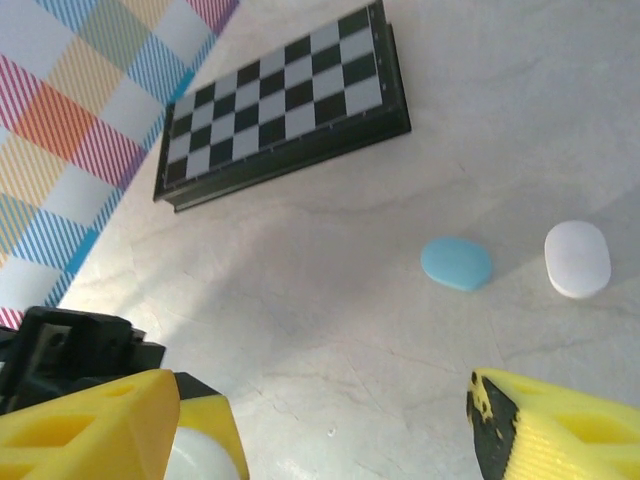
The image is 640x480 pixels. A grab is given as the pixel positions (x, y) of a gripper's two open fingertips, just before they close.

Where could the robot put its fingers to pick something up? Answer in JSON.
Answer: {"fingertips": [[531, 268], [621, 258]]}

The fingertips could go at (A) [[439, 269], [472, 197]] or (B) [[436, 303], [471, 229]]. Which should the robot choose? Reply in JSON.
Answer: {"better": "B", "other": "finger_hits_object"}

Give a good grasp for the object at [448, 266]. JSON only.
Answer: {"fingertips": [[446, 299], [469, 236]]}

